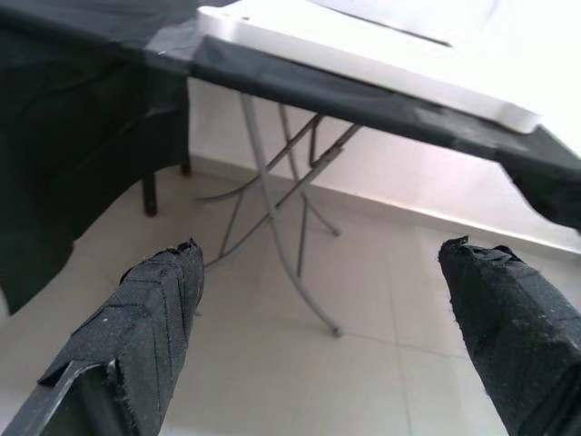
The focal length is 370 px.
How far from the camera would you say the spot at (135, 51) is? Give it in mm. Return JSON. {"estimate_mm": 434}
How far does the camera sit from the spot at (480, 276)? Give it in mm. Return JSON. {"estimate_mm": 83}
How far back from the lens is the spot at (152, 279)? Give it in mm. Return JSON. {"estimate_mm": 78}
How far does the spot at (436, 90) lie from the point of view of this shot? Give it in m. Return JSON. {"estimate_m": 0.555}
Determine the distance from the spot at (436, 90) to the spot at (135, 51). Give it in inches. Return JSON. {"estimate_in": 16.7}
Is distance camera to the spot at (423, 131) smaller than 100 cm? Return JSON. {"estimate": true}
